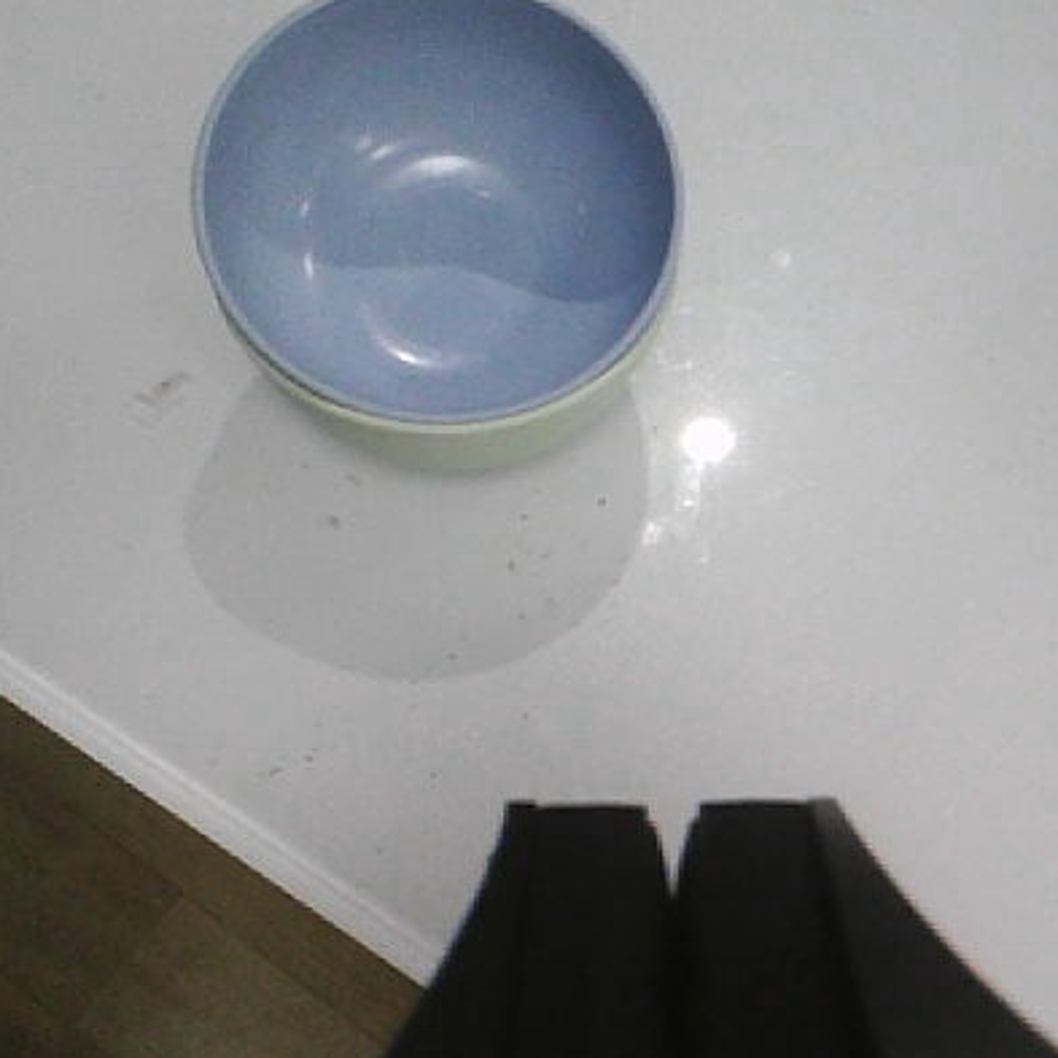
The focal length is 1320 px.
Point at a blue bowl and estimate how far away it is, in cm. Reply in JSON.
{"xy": [437, 197], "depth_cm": 42.2}
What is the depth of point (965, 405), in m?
0.443
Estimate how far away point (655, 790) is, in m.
0.375
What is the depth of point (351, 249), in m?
0.411
